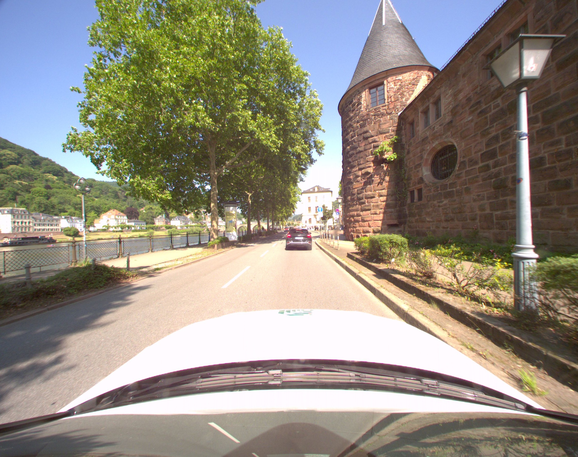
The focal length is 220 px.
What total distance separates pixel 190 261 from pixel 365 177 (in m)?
12.9

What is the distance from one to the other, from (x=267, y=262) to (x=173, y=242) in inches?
463

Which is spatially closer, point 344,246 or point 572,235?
point 572,235

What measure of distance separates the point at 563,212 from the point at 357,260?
19.6 ft

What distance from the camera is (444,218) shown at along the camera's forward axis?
1123cm

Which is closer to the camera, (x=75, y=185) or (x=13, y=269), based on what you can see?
(x=13, y=269)

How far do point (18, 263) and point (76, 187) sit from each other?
138 inches

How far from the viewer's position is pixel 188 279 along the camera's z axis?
7.06 metres

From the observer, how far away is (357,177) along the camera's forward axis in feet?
54.6

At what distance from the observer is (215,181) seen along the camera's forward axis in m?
18.0

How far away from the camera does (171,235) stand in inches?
679

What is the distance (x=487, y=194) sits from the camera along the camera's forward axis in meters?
8.70

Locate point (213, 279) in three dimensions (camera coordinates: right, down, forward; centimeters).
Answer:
(-248, 160, 673)

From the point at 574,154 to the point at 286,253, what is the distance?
37.2 feet

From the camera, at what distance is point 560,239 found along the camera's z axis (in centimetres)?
635

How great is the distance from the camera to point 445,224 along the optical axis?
11.1 metres

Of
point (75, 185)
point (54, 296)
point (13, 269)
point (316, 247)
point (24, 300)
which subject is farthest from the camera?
point (316, 247)

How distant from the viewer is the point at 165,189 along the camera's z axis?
1475 centimetres

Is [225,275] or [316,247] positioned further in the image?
[316,247]

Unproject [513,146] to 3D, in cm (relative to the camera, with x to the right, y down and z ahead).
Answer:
(284, -102, 279)

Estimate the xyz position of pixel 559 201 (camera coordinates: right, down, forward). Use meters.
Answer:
(7.82, -0.74, 6.34)

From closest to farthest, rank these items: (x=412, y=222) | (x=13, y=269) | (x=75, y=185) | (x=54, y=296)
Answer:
(x=54, y=296)
(x=13, y=269)
(x=75, y=185)
(x=412, y=222)

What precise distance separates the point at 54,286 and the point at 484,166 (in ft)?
47.1
